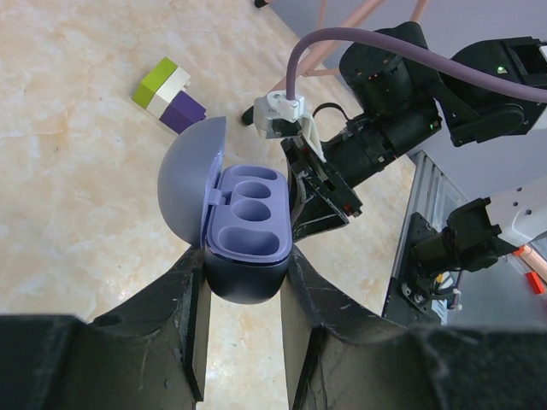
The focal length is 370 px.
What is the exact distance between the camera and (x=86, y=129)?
370 mm

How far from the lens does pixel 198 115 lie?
43.4 centimetres

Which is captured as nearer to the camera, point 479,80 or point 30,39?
point 479,80

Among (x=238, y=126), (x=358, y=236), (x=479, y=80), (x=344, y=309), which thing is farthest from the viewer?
(x=358, y=236)

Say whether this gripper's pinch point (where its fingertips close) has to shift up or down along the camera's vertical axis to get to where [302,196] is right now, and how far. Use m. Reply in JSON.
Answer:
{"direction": "up", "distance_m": 0.029}

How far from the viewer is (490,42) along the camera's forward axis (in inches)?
13.44

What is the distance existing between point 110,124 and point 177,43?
7.62 inches

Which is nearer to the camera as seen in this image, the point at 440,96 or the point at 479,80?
the point at 479,80

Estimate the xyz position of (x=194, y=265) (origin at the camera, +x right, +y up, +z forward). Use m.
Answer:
(-0.024, -0.018, 0.111)

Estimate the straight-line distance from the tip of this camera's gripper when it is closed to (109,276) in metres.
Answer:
0.227

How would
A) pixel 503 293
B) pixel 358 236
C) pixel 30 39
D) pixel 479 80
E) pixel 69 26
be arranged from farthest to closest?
1. pixel 503 293
2. pixel 358 236
3. pixel 69 26
4. pixel 30 39
5. pixel 479 80

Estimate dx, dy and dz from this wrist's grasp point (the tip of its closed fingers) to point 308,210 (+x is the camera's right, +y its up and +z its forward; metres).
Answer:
(0.049, 0.013, 0.262)

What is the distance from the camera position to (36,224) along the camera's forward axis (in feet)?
0.991

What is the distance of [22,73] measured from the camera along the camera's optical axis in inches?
13.81

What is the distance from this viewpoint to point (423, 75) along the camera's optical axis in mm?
325

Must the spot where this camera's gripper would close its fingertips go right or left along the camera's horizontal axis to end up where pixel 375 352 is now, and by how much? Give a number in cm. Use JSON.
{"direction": "right", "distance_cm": 2.3}

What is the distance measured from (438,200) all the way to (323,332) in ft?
2.666

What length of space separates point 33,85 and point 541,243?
1.237 m

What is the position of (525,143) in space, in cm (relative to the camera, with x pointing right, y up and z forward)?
(50.4, 12.5, 77.9)

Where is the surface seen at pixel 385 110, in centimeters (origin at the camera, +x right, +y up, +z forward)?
(10.2, 8.7, 35.0)

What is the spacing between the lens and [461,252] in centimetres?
55.9

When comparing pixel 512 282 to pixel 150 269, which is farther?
pixel 512 282

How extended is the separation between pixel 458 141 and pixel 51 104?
0.396 meters

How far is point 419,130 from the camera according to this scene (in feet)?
1.193

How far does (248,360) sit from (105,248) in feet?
0.594

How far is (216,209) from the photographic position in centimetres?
12.0

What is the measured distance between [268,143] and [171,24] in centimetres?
22.4
